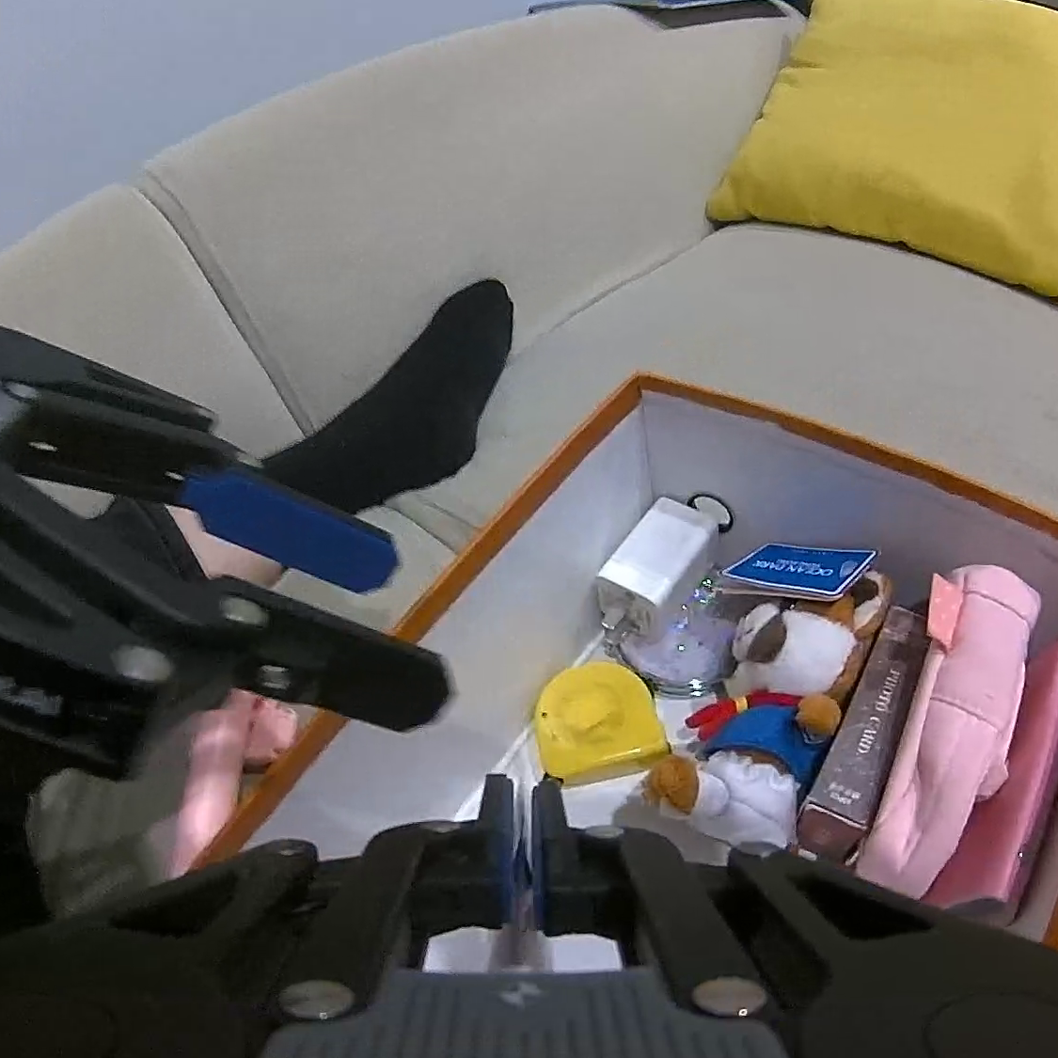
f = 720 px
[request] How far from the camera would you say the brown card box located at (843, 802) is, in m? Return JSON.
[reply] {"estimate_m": 0.223}
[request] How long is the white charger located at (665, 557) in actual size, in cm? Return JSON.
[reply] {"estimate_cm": 6.7}
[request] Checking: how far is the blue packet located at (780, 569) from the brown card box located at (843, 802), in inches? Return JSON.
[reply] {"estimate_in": 3.9}
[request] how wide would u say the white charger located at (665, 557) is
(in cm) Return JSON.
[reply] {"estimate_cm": 3.7}
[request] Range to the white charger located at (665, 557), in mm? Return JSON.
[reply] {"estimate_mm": 304}
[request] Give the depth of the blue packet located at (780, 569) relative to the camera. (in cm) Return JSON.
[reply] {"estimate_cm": 27.3}
